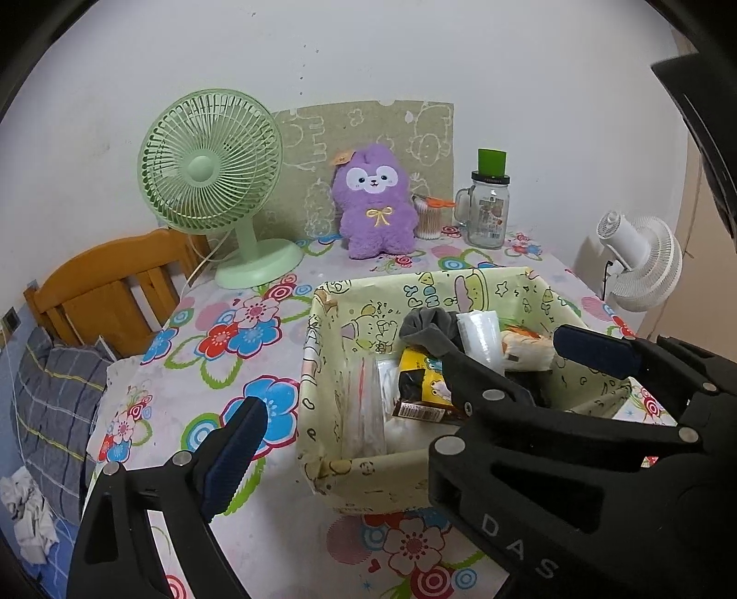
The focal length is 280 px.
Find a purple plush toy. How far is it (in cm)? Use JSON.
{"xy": [372, 185], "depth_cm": 44.3}
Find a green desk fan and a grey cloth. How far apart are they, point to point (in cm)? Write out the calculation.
Green desk fan: at (211, 155), depth ≈ 26.8 cm
Grey cloth: at (431, 329), depth ≈ 19.1 cm
Gap in the image plane ≈ 32.3 cm
Depth gap = 26.8 − 19.1 = 7.7 cm
Distance = √(gap in the image plane² + depth gap²) = √(32.3² + 7.7²) = 33.2 cm
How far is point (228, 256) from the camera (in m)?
0.495
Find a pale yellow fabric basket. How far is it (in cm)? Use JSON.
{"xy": [359, 314], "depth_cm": 23.6}
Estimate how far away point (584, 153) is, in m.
0.489
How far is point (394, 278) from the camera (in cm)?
22.4
